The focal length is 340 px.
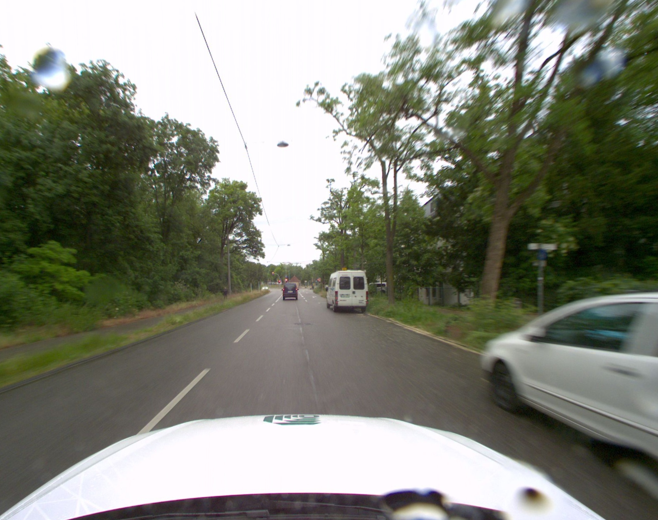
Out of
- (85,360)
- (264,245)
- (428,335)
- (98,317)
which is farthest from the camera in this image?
(264,245)

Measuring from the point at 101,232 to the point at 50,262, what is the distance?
12.1ft

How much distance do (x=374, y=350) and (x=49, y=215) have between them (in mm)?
19951

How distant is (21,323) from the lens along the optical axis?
12.0m

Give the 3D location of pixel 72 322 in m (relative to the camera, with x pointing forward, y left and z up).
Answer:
(13.22, 11.01, -2.60)

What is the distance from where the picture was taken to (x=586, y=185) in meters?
15.6

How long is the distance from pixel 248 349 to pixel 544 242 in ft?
45.6

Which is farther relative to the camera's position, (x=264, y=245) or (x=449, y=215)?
(x=264, y=245)

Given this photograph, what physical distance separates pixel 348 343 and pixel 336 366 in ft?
8.53

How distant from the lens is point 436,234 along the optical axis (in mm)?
20106

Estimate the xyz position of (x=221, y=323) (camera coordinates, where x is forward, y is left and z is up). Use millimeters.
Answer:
(14419, 4791, -2755)

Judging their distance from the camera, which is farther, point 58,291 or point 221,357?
point 58,291

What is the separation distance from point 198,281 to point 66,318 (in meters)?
26.3

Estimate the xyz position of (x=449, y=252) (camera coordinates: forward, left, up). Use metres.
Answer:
(19.91, -6.52, 0.37)

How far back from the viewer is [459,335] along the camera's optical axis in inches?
381

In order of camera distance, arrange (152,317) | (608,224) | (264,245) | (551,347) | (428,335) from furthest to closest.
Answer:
(264,245) > (152,317) > (608,224) > (428,335) > (551,347)

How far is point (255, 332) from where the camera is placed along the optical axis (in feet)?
36.6

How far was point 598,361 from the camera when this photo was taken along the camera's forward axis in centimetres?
323

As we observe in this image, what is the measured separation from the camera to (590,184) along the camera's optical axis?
50.8 ft

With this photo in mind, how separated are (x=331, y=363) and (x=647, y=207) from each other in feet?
58.2

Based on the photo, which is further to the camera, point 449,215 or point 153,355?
point 449,215

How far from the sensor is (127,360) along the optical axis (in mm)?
6942

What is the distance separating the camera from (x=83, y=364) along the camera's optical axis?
6.75m
